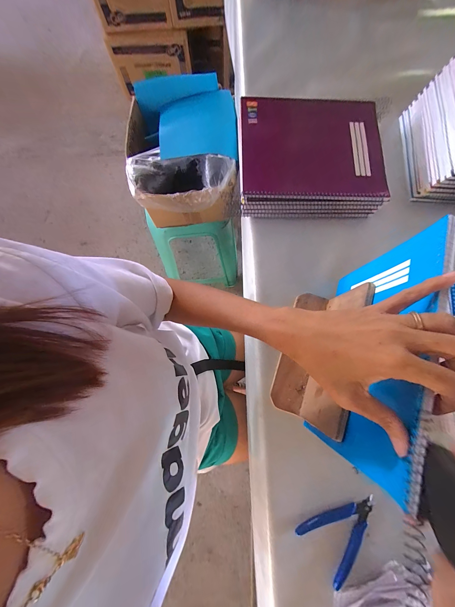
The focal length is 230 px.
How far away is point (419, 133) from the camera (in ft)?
1.416

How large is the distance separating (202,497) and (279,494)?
88.5cm

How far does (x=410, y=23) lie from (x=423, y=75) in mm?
136

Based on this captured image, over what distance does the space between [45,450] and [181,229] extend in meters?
0.640

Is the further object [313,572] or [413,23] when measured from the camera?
[413,23]

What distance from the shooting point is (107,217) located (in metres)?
1.288

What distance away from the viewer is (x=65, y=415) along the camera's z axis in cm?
15.7

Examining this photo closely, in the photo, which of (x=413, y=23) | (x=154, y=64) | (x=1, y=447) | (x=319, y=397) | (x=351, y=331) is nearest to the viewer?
(x=1, y=447)

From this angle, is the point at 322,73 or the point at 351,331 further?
the point at 322,73

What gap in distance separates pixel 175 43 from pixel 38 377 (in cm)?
135.3

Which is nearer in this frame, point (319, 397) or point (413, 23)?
point (319, 397)

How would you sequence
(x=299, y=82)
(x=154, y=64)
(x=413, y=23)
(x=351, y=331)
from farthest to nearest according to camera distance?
(x=154, y=64) > (x=413, y=23) > (x=299, y=82) > (x=351, y=331)

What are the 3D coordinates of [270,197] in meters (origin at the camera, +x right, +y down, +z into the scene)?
(0.070, -0.175, 0.381)

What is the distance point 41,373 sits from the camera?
0.153 meters

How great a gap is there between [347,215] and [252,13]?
500 mm

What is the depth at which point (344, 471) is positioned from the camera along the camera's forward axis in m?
0.359

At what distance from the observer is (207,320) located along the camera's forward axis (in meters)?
0.294

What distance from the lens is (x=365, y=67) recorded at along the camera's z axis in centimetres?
47.9

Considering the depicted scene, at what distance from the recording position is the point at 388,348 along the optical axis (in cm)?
17.7

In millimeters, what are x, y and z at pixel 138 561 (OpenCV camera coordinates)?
(-75, 215, 192)

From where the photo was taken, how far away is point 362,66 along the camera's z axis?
1.567 ft

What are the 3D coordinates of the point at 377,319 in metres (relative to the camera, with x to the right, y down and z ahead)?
(0.129, 0.014, 0.199)

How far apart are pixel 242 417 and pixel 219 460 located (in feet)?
0.335
